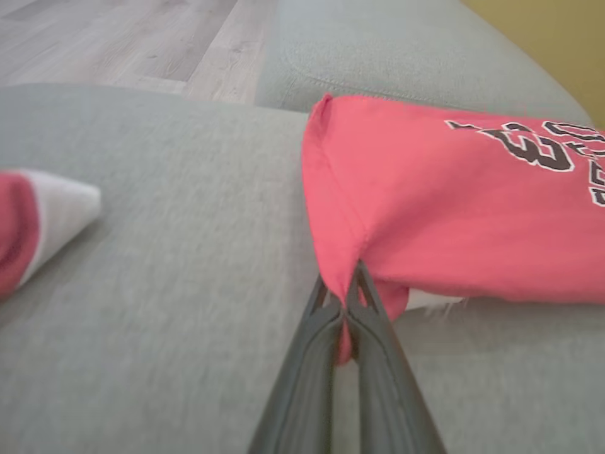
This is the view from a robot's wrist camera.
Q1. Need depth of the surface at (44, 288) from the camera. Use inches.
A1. 4.9 in

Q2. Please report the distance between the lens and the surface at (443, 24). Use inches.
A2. 22.0 in

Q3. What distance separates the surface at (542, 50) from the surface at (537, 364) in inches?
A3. 32.7 in

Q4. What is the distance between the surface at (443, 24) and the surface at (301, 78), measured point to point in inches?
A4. 14.3 in

